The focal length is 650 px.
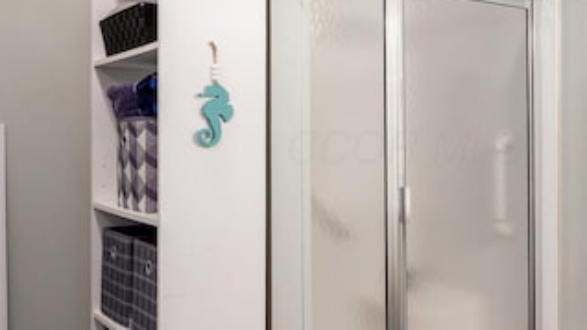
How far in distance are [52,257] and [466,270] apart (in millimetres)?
1524

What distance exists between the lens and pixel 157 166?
1699 millimetres

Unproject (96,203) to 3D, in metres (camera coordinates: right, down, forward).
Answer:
(-0.61, 0.12, 2.20)

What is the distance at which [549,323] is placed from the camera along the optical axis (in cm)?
257

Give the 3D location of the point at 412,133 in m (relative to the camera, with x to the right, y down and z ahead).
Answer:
(0.43, -0.11, 2.27)

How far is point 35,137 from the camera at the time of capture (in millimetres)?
2490

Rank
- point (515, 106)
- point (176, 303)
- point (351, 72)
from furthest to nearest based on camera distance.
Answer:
point (515, 106) > point (351, 72) > point (176, 303)

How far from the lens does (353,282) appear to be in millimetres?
2141

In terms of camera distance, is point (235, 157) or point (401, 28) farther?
point (401, 28)

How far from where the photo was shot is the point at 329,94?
208 cm

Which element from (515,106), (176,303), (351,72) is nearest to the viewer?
(176,303)

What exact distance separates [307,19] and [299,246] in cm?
63

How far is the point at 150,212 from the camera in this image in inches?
73.4

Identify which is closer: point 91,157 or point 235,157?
point 235,157

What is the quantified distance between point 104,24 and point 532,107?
1.63 m

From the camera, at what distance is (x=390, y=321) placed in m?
2.21

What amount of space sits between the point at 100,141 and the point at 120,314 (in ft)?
1.88

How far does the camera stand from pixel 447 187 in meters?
2.37

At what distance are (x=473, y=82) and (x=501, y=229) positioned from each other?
23.7 inches

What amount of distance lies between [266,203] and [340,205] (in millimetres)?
399

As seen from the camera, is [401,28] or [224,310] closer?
[224,310]

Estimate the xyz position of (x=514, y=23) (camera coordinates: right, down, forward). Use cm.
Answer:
(89, -58, 249)

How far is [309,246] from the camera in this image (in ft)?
5.96
